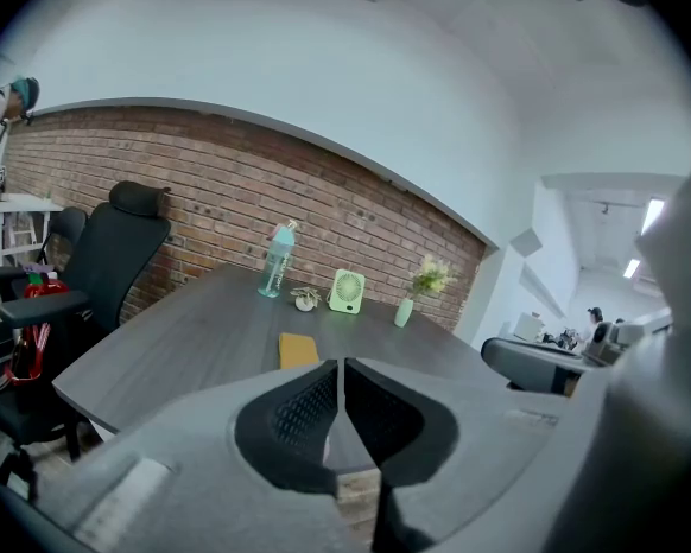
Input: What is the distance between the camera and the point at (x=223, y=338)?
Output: It's about 31.1 centimetres away.
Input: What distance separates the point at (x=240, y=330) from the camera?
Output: 35.9 centimetres from the camera.
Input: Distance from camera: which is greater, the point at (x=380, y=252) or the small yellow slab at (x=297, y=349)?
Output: The point at (x=380, y=252) is the more distant one.
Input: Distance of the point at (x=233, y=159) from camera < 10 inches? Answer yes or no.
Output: no
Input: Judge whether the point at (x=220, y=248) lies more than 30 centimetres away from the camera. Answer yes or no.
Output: yes
